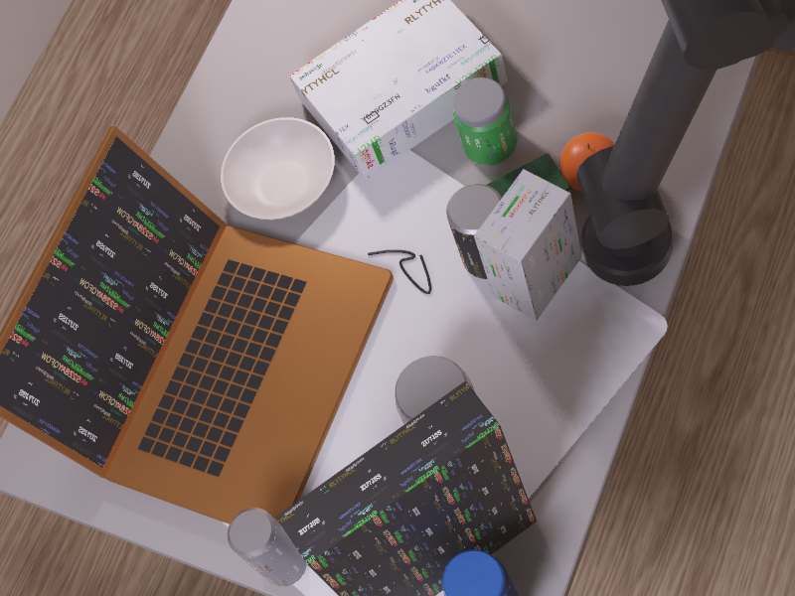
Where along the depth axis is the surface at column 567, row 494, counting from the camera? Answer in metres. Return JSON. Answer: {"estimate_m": 1.50}
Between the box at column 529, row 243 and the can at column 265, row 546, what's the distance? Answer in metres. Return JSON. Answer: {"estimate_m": 0.43}
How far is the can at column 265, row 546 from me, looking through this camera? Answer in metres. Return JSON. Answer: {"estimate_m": 1.40}
